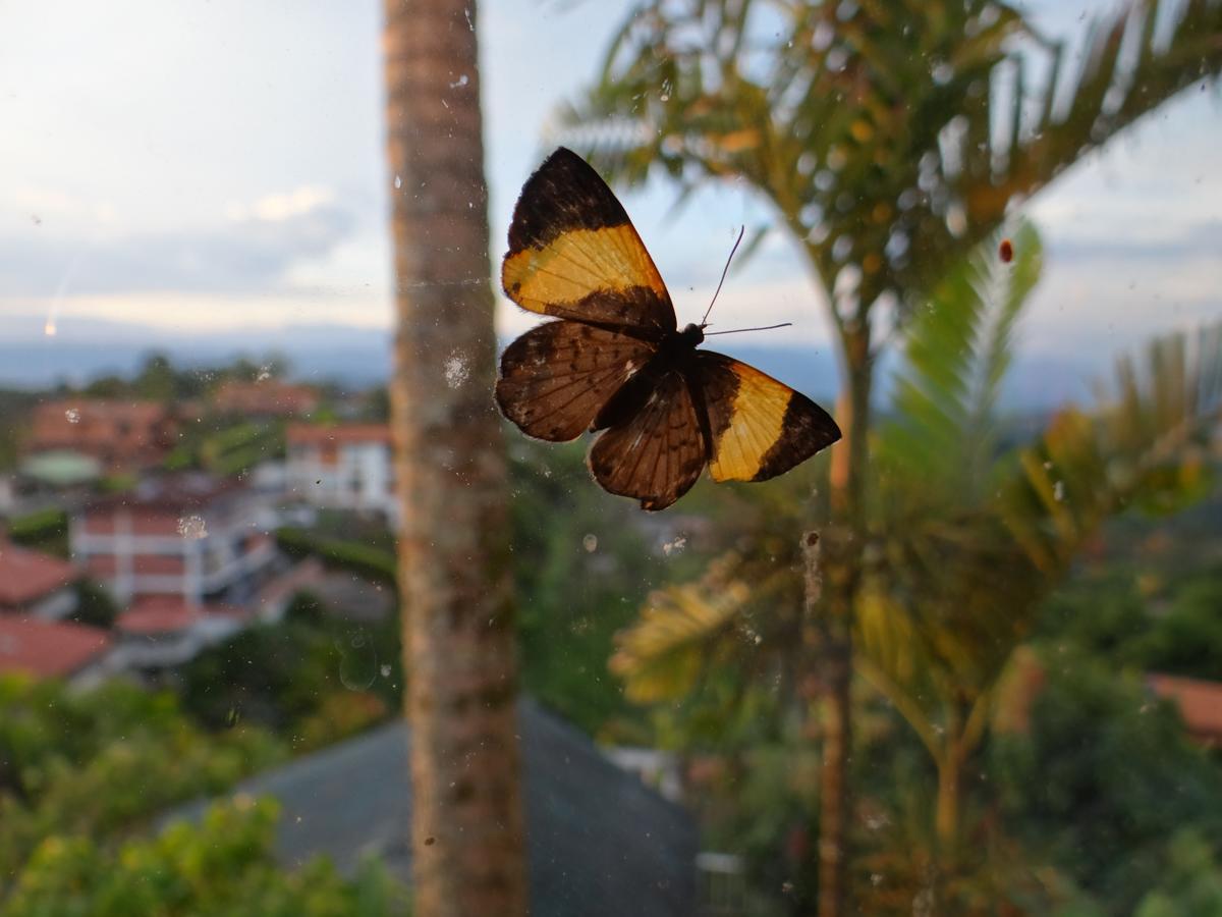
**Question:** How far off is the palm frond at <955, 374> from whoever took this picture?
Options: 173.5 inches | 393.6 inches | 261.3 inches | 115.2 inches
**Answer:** 173.5 inches

